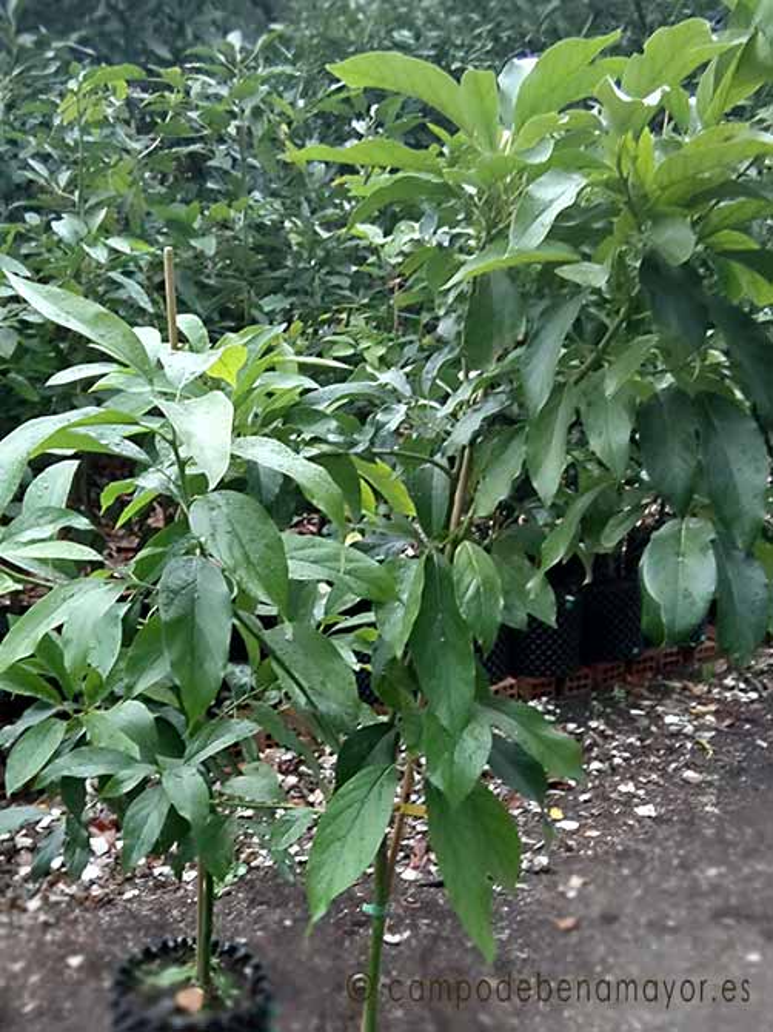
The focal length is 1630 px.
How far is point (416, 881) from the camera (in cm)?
288.5
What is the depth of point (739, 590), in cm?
166.4
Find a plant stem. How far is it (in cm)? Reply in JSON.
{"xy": [204, 929], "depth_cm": 197.4}
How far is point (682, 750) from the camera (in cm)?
347.7
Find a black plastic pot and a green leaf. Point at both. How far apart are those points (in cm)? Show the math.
Black plastic pot: at (612, 621), depth ≈ 374.7 cm
Green leaf: at (475, 857), depth ≈ 174.7 cm
Difference across the image ≈ 44.2 cm
Depth difference = 374.7 - 174.7 = 200.0 cm
Straight-line distance = √(difference across the image² + depth difference²) = √(44.2² + 200.0²) = 204.8 cm
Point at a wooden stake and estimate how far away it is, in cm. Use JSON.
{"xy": [171, 298], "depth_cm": 193.6}
